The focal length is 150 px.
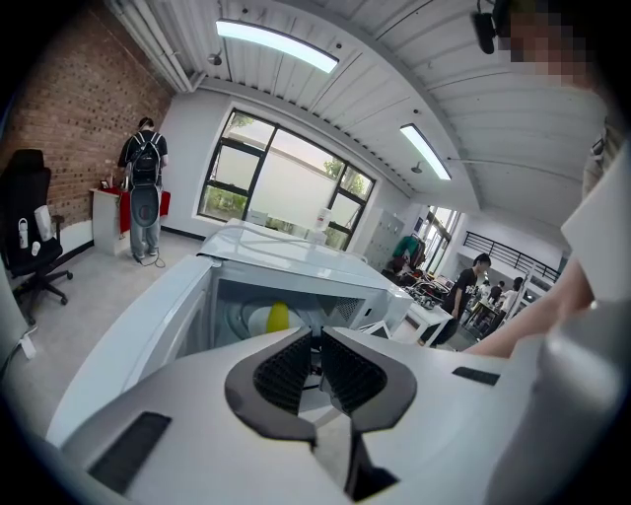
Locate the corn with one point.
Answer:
(279, 316)

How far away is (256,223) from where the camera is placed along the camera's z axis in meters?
2.633

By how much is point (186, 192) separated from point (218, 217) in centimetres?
77.0

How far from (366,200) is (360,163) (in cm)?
96.9

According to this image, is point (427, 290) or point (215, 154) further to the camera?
point (215, 154)

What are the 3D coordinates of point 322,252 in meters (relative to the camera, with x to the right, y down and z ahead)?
(0.021, -0.002, 0.385)

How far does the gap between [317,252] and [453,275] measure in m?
9.472

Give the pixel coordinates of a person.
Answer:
[146, 124]

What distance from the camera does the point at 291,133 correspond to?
249.0 cm

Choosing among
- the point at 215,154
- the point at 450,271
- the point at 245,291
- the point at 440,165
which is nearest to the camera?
the point at 245,291

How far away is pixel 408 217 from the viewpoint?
3.851 meters

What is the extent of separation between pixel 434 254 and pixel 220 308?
7.212 m

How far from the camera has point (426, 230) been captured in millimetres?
4543

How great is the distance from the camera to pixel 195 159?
6.242 feet

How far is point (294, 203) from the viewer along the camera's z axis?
3.086m

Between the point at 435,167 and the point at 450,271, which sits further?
the point at 450,271

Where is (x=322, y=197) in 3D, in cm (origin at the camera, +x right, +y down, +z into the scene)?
(17.9, -127.0, 323.5)

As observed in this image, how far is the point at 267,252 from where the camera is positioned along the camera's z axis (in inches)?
9.42

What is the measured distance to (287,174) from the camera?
280.6 centimetres
